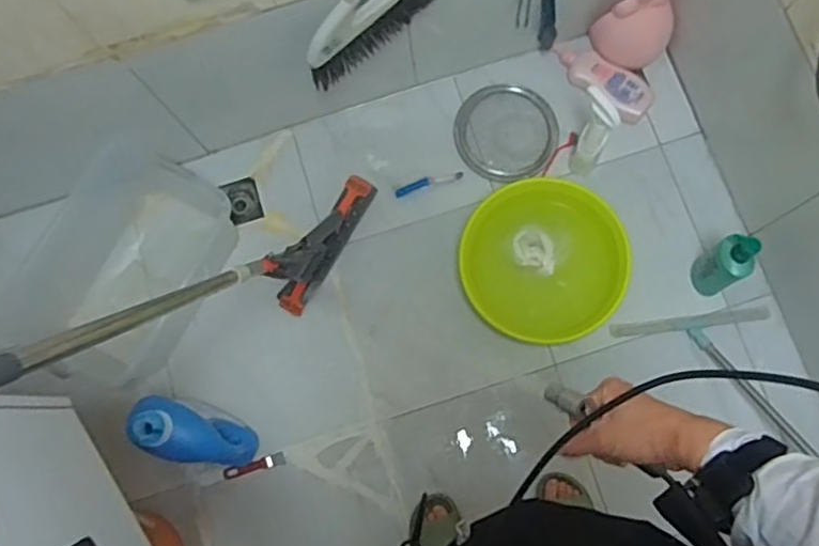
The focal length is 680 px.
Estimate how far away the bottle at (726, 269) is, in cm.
145.5
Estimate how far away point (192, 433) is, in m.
1.300
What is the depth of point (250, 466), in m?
1.481
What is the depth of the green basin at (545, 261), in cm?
150.8
